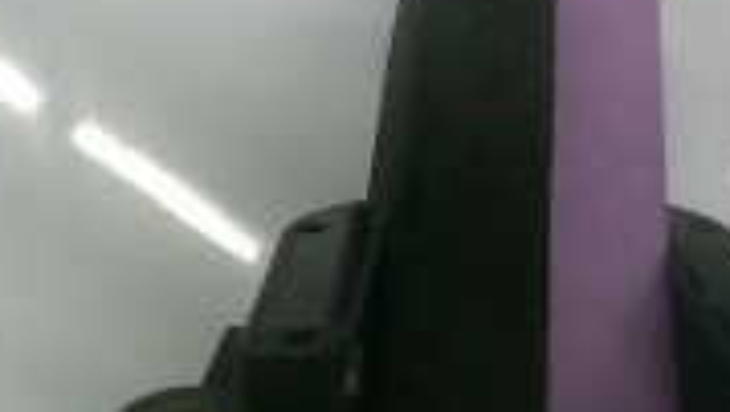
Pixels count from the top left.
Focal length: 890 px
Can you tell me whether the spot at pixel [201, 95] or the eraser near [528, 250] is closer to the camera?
the eraser near [528, 250]
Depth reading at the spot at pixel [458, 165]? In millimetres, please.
94 mm
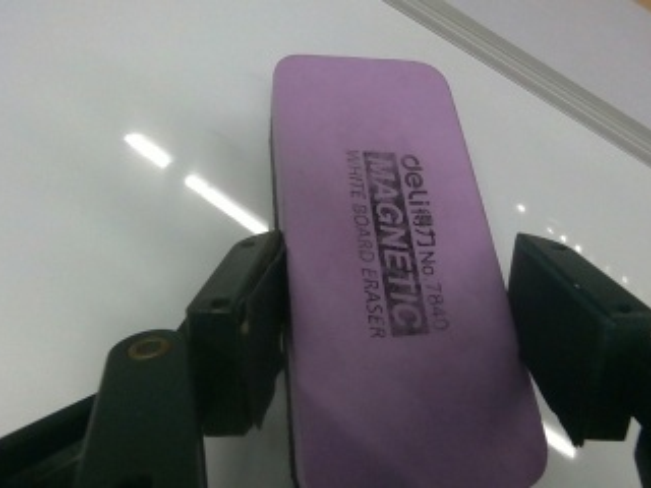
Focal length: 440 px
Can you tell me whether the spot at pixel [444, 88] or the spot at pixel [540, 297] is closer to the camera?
the spot at pixel [540, 297]
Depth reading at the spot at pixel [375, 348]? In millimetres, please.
82 mm
